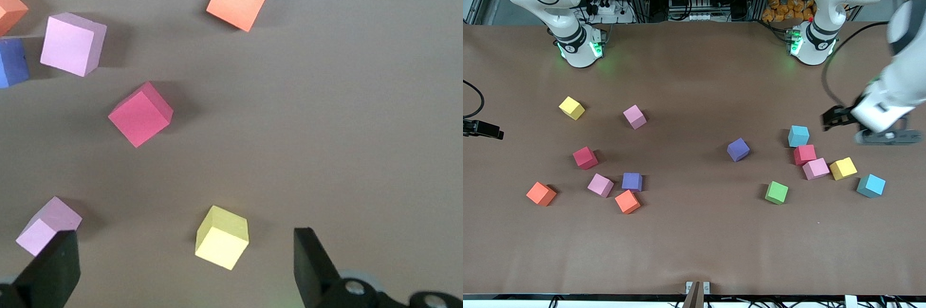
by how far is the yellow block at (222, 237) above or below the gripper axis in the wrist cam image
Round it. Down: 8 inches
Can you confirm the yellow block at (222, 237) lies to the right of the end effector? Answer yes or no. Yes
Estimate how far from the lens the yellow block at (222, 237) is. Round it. Roughly 22 inches
